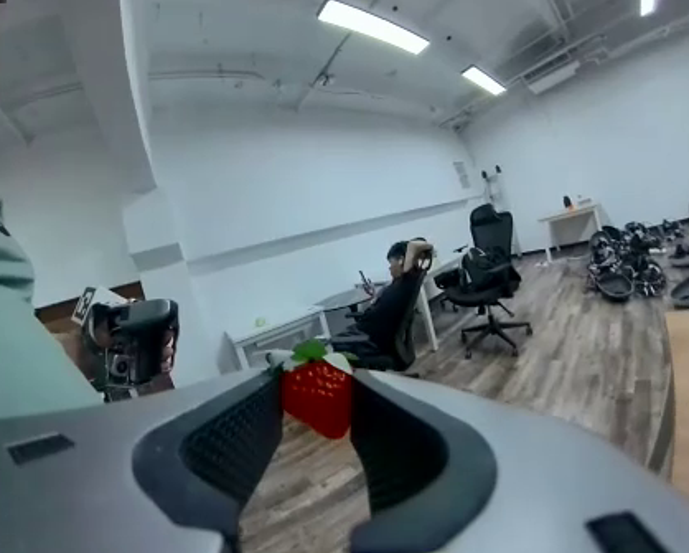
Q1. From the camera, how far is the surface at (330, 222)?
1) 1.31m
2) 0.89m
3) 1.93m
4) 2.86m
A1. 4)

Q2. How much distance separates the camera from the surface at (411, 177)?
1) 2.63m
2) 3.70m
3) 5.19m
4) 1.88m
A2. 2)

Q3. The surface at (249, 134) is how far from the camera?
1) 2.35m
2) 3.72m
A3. 1)

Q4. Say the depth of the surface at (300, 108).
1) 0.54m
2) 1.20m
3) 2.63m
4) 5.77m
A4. 3)

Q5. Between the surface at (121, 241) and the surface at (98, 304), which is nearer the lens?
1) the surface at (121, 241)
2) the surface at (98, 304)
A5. 2)

